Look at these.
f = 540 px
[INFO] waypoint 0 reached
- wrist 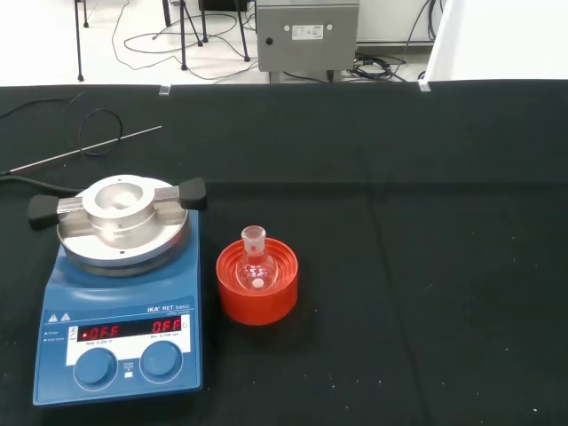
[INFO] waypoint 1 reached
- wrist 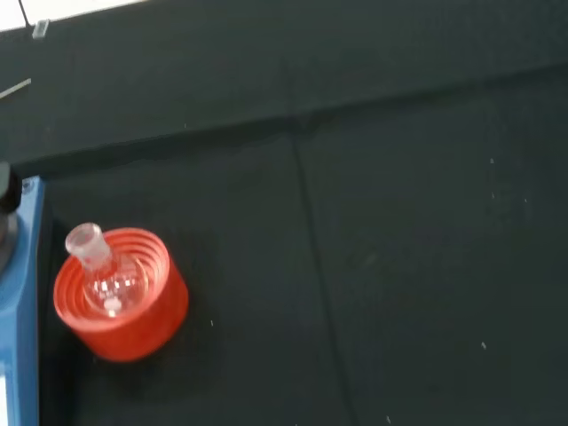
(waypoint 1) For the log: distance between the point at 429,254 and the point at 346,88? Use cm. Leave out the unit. 24.4
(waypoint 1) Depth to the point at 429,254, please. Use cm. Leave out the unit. 46.1
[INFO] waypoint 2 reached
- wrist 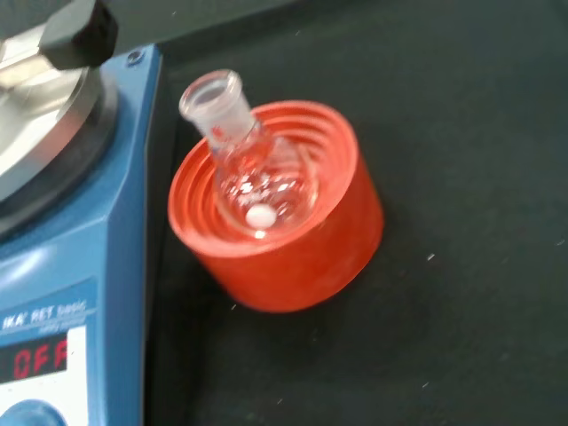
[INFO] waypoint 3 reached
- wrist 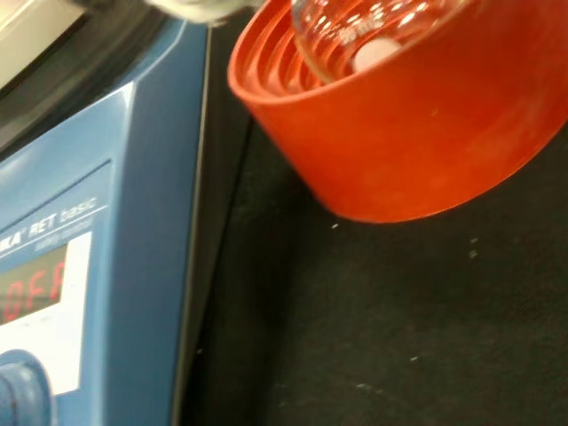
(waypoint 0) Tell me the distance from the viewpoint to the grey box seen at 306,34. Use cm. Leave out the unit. 231.5
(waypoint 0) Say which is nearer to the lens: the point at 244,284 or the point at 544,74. point at 244,284
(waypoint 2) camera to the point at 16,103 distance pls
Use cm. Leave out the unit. 26.7
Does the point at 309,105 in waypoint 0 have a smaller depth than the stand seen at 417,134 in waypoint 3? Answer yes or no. no
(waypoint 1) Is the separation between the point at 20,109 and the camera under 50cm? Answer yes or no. no
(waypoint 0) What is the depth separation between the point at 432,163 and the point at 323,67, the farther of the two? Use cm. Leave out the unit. 155.4
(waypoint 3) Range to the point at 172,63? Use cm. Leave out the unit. 18.0
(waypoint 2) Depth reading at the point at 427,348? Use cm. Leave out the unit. 22.2
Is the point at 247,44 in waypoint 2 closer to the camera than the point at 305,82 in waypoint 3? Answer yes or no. no
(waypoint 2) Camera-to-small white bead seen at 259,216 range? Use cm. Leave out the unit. 23.7
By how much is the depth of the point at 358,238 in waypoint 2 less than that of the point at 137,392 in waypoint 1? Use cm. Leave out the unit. 17.5
